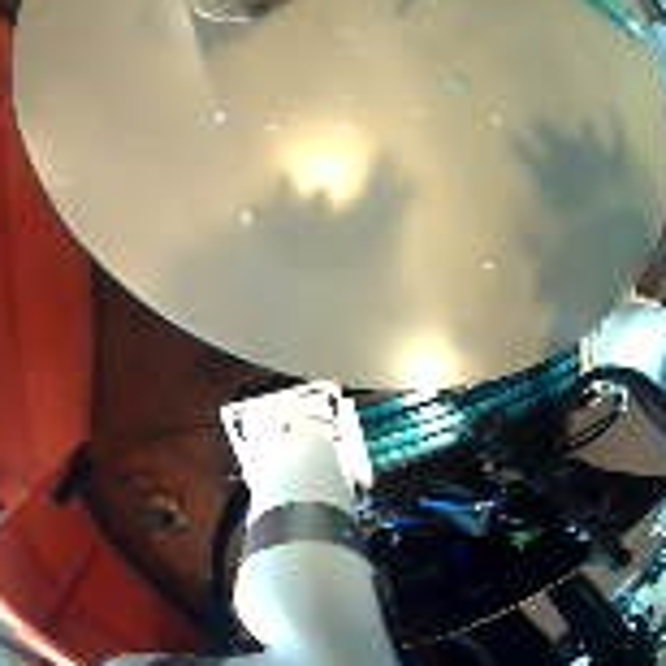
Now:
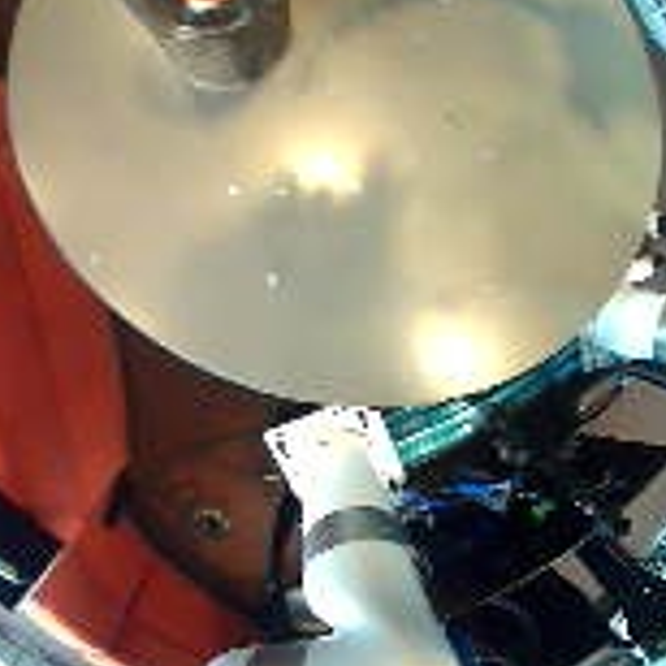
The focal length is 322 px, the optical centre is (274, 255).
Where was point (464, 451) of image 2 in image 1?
[445, 462]
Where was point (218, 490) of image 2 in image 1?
[178, 484]
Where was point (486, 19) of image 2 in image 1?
[505, 0]
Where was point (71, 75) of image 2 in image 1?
[82, 3]
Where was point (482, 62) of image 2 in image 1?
[497, 36]
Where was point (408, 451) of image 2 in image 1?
[381, 454]
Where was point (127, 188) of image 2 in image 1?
[113, 109]
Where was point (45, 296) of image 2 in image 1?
[26, 249]
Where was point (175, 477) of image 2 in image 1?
[135, 463]
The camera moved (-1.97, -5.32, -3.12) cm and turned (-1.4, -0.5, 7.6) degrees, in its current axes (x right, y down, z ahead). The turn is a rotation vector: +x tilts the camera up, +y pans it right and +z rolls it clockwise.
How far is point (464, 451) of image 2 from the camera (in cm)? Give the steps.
Match in image 1: (445, 462)
Lens distortion: too large to triangulate
Estimated depth: about 35.9 cm
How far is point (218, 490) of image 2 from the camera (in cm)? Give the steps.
Match in image 1: (178, 484)
Lens distortion: too large to triangulate
Estimated depth: about 102.7 cm
